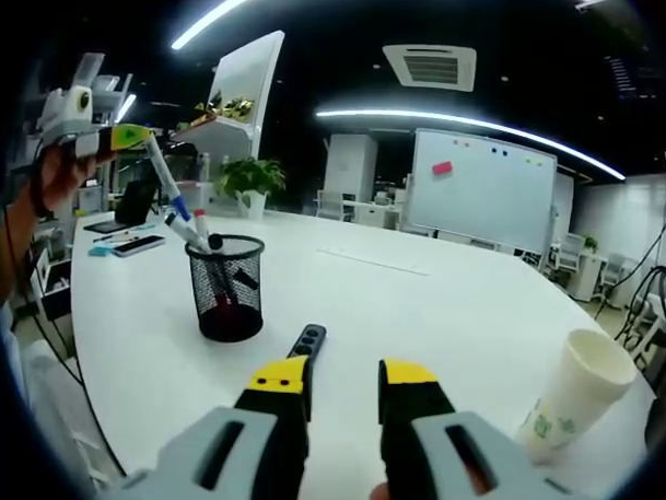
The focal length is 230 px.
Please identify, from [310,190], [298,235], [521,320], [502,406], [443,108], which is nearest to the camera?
[502,406]

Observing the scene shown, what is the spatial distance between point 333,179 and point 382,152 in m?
1.556

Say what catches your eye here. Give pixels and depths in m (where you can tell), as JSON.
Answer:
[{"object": "white table", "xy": [427, 302], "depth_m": 0.357}, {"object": "black laser pointer", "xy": [305, 340], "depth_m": 0.224}, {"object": "black mesh pen holder", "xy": [228, 286]}]

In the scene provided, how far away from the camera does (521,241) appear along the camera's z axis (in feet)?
3.191

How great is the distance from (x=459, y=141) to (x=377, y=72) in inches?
88.89

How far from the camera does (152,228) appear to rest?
68.4 cm

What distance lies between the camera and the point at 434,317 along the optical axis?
1.007 ft

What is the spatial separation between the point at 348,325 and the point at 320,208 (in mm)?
3527

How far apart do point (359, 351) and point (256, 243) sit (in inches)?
6.51

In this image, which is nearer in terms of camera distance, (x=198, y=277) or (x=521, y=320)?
(x=198, y=277)

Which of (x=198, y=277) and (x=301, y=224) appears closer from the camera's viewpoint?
(x=198, y=277)

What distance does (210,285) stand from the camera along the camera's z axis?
7.70 inches

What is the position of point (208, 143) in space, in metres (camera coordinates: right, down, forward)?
(-0.949, -0.789, 1.417)

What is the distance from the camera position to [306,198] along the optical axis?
19.229 ft

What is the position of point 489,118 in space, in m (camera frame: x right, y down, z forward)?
(2.615, -2.253, 2.770)

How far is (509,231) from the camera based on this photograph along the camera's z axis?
100.4 centimetres

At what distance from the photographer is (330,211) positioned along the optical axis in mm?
3615

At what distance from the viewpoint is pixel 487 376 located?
0.175 m
